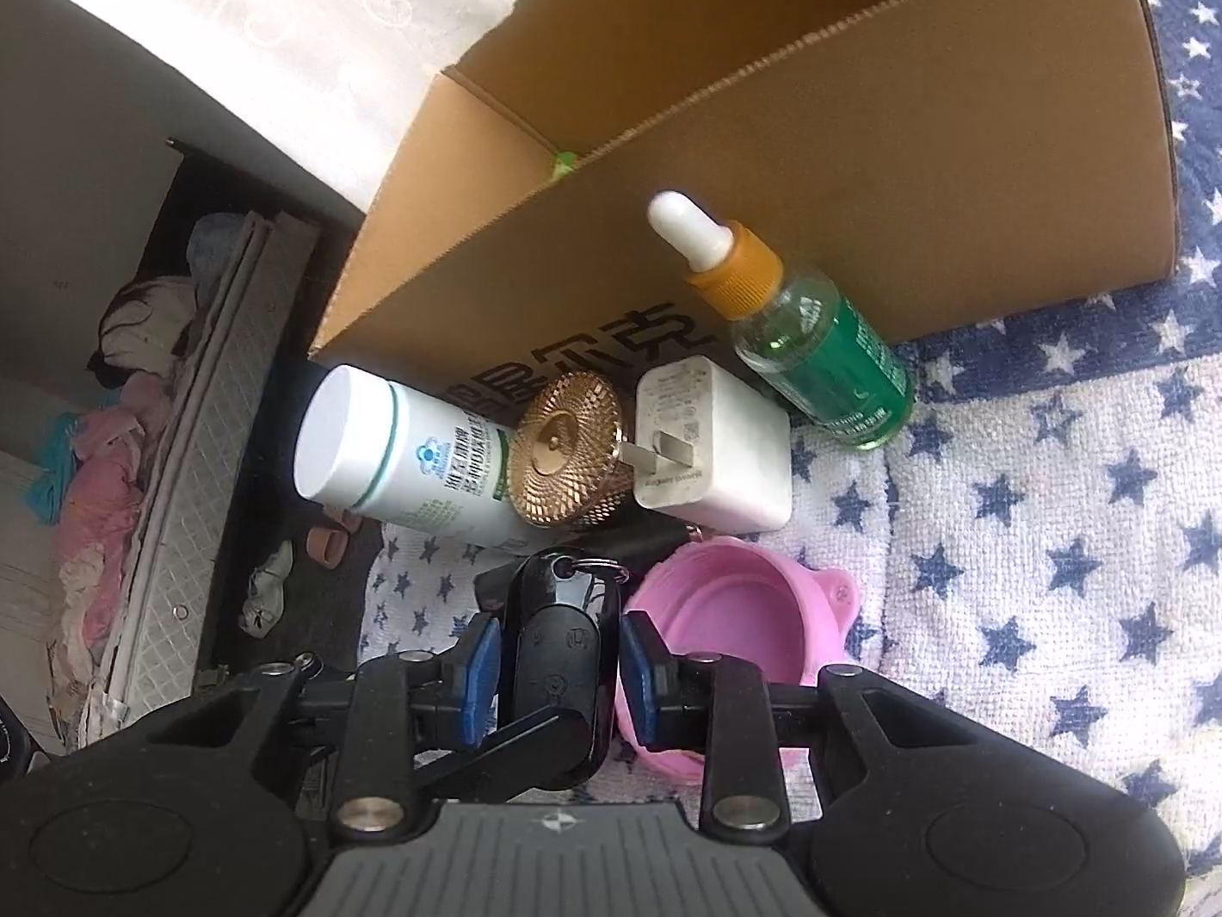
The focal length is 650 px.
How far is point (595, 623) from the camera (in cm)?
13.9
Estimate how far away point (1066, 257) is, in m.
0.116
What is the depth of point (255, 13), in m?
0.374
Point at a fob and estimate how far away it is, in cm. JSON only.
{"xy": [561, 654], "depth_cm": 13.5}
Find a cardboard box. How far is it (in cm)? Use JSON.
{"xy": [867, 172], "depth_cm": 11.4}
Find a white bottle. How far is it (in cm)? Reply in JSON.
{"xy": [402, 461], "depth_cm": 20.7}
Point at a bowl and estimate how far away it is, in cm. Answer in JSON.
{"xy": [729, 603], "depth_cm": 18.2}
